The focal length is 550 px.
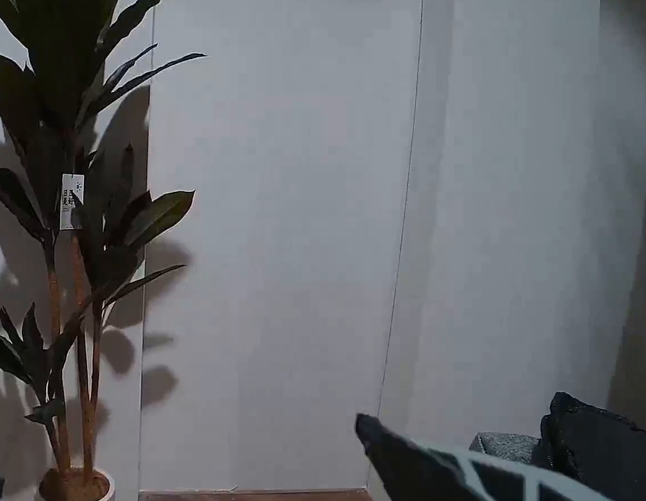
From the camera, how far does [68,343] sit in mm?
1131

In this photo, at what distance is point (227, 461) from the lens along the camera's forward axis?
176.1cm

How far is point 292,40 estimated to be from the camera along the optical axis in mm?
1615

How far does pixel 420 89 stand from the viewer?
1.709 metres

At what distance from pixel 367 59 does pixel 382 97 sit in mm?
118

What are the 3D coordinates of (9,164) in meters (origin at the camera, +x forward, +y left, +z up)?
(1.233, 0.760, 0.225)

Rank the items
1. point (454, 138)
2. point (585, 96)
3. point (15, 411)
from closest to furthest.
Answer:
point (15, 411), point (454, 138), point (585, 96)

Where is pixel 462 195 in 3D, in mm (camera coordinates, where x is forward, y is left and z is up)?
(1627, -396, 157)

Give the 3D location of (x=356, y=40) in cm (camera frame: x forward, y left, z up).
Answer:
(167.3, -11.1, 62.2)

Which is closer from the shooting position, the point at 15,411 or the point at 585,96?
the point at 15,411

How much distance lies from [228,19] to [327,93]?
35.9 centimetres

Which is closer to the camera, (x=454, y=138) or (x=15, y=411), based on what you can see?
(x=15, y=411)

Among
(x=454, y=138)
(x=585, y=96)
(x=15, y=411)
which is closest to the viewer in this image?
(x=15, y=411)

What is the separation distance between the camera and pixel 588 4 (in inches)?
65.78

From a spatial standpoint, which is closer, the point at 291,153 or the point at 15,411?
the point at 15,411

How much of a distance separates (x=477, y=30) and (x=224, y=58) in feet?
2.290

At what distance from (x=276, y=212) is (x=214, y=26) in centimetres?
56.6

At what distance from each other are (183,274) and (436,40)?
992 millimetres

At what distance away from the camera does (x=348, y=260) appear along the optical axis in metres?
1.770

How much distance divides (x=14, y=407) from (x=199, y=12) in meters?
1.226

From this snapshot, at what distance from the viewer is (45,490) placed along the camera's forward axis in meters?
1.255

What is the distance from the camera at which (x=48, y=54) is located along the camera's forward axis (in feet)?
3.228

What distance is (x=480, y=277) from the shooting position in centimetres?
168.6
